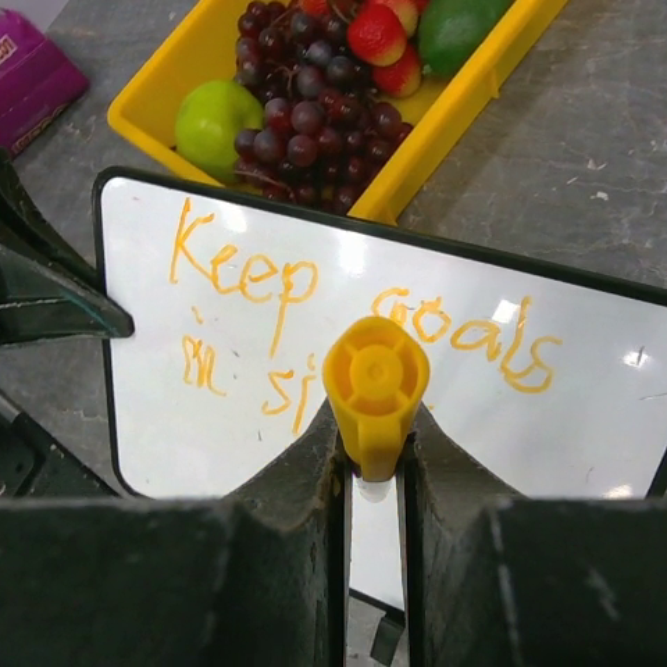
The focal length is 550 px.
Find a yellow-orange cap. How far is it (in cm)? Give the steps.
Position in the image: (374, 367)
Opposite edges: (322, 379), (414, 413)
Span in the image = √((414 − 322)² + (413 − 379)²) = 98 px
Real span ≈ 1.3 cm
Distance = focal length × real span / span in the image = 550 × 1.3 / 98 = 7.3 cm
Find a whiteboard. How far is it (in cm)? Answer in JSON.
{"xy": [569, 371], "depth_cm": 21.8}
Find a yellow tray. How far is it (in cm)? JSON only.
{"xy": [195, 56], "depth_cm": 44.1}
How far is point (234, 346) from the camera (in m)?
0.279
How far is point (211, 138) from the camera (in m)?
0.389
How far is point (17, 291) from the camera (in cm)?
28.8
